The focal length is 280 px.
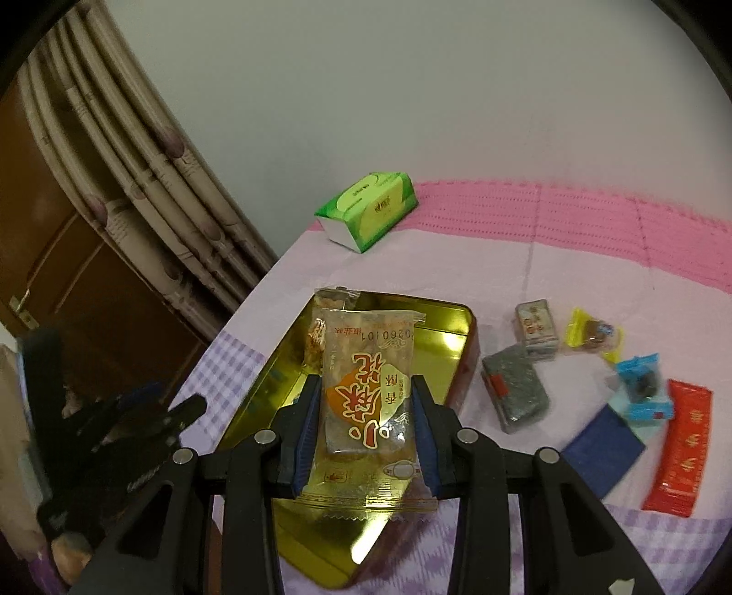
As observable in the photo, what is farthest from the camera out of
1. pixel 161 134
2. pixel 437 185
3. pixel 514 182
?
pixel 161 134

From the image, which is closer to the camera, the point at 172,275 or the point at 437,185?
the point at 437,185

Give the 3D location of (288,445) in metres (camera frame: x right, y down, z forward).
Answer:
(-0.022, 0.040, 0.075)

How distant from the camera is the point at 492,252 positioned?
30.4 centimetres

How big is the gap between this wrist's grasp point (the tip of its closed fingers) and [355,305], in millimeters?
155

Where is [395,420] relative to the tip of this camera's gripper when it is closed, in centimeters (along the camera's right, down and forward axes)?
(1.1, 0.5, -2.8)

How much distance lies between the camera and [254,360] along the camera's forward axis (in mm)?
355

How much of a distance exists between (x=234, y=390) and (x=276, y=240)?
29.79 inches

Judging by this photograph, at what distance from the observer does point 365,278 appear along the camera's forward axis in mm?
366

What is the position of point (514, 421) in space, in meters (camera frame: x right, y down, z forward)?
(0.106, 0.078, 0.169)

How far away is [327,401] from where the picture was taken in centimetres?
10.5

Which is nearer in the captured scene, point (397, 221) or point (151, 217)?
point (397, 221)

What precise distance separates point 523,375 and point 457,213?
10.75 inches

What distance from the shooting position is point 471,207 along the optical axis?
375 millimetres

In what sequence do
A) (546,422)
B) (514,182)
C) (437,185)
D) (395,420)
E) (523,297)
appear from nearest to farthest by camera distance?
(395,420) < (546,422) < (523,297) < (514,182) < (437,185)

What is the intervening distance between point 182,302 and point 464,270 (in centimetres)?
91.5

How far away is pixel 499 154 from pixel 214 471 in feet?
1.56

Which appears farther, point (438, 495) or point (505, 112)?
point (505, 112)

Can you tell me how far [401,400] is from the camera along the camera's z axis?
0.10 m

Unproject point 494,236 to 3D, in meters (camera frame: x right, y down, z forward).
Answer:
(0.163, -0.093, 0.319)

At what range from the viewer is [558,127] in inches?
9.98

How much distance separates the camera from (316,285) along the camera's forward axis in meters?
0.40

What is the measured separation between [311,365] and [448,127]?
39.5cm

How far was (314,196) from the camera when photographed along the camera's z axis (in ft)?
2.19

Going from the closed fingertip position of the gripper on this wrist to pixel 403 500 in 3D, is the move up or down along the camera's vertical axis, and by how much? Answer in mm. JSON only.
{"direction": "down", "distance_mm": 38}

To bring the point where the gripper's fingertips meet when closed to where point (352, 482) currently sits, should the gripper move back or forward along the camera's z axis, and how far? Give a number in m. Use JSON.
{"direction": "back", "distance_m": 0.032}

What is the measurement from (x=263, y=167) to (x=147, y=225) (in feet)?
1.52
